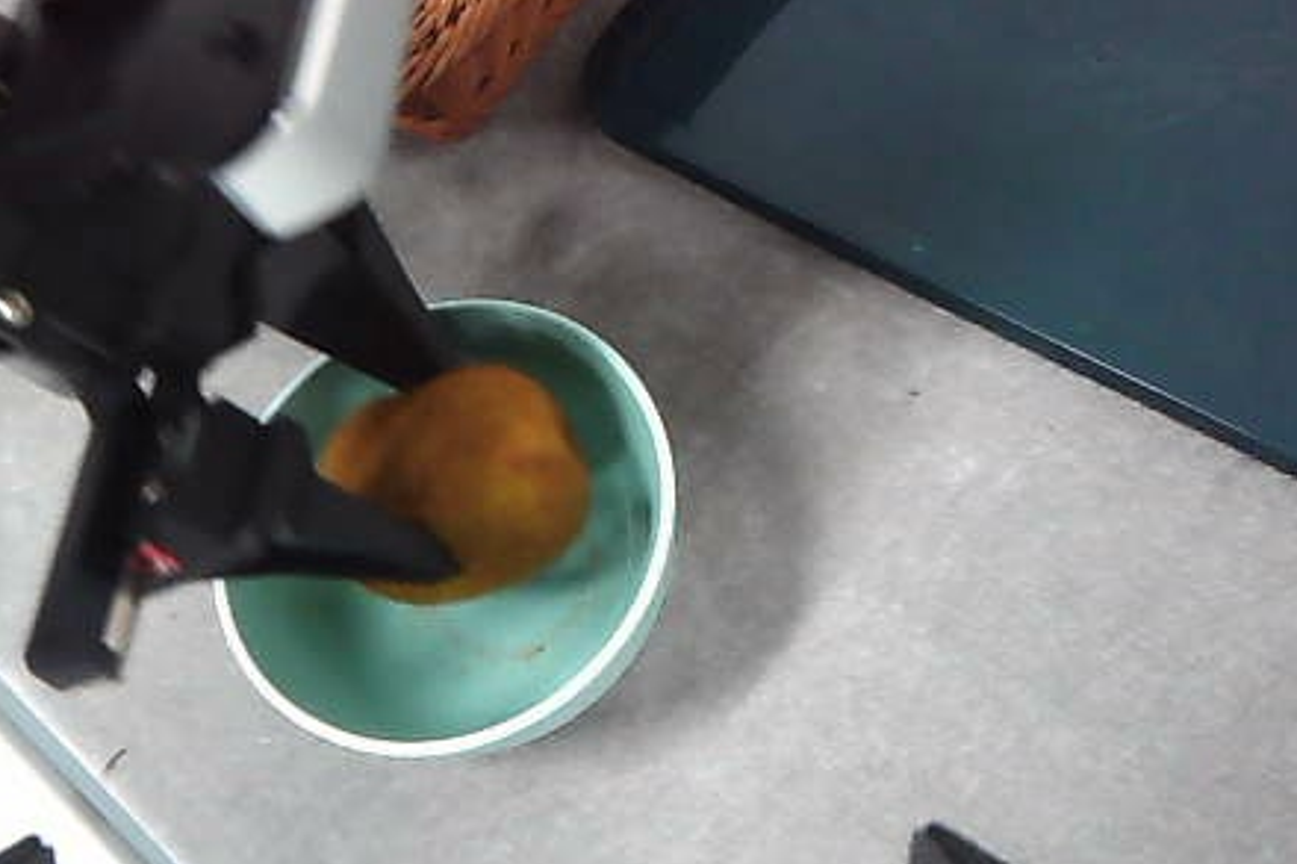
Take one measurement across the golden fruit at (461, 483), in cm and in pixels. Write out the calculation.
Real span ~ 5.1 cm
Edges: (423, 388), (503, 587)
Span in pixels = sqrt((503 - 423)**2 + (587 - 388)**2) = 214 px
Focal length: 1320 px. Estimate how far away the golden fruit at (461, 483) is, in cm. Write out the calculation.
Distance from the camera = focal length * real span / span in pixels = 1320 * 5.1 / 214 = 31.5 cm
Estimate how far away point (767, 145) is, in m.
0.39
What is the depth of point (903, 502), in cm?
34.4
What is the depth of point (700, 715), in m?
0.34
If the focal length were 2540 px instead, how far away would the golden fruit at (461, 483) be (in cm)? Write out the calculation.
Distance from the camera = focal length * real span / span in pixels = 2540 * 5.1 / 214 = 60.5 cm
